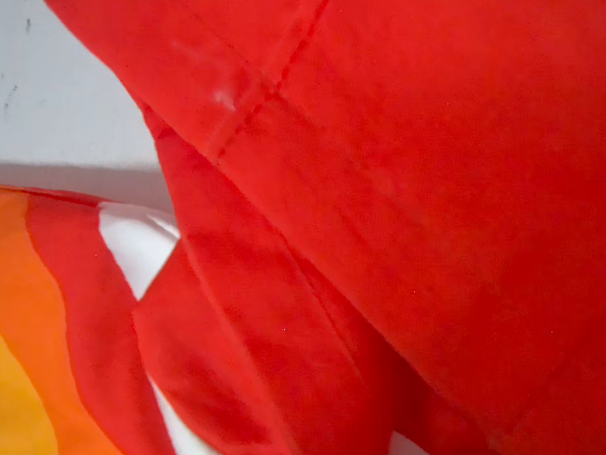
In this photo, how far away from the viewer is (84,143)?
0.183 m

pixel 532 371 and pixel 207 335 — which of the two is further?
pixel 207 335

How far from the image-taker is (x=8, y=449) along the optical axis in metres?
0.168

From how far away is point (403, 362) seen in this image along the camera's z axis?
95 mm

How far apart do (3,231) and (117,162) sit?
4.9 cm

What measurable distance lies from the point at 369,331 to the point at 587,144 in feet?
0.176

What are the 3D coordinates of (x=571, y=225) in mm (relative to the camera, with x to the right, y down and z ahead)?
(50, 0, 80)

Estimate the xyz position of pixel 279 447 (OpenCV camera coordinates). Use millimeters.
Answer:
(-5, 50, 100)

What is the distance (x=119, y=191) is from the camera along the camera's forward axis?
170 mm

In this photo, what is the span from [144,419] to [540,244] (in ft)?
0.388

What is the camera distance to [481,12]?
0.288 ft

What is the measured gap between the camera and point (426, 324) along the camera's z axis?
87 mm

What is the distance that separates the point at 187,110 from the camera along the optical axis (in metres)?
0.107

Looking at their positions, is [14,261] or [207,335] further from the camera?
[14,261]

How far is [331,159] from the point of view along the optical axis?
3.81 inches

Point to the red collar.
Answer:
(261, 373)

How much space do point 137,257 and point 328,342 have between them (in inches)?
3.08
